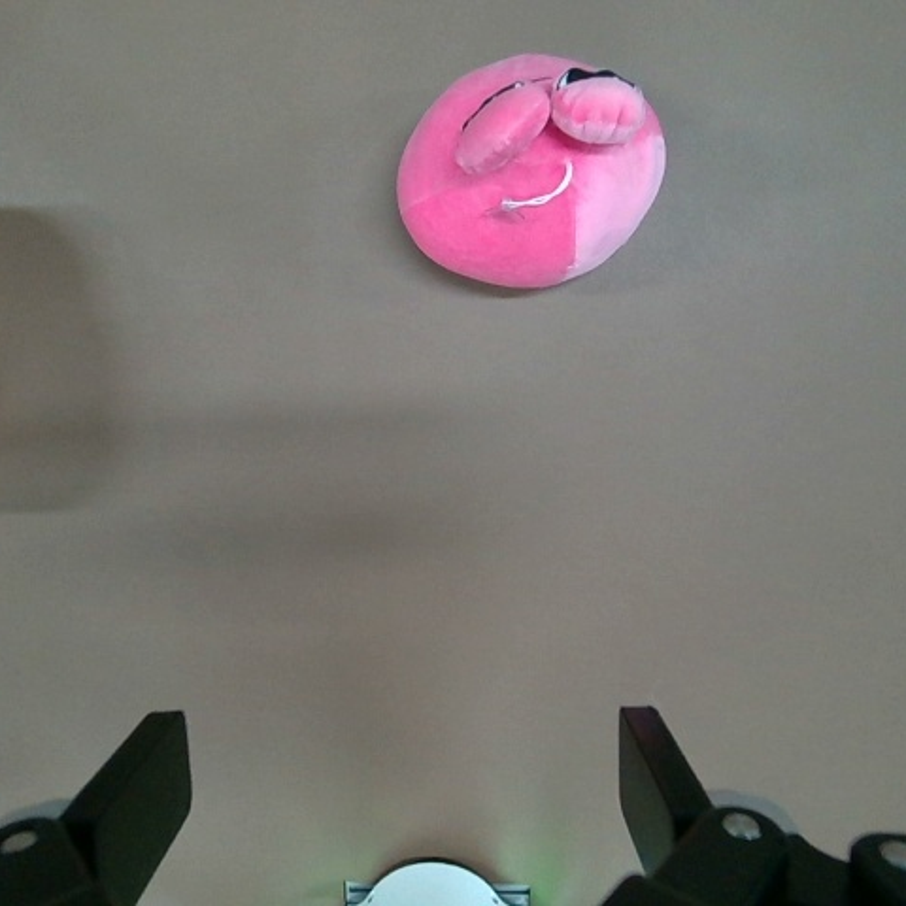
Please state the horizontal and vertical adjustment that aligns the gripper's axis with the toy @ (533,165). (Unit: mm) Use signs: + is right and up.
64, 204
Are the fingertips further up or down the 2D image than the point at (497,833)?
up
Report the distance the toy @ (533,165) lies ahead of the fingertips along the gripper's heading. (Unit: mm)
307
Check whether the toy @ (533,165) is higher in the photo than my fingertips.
yes
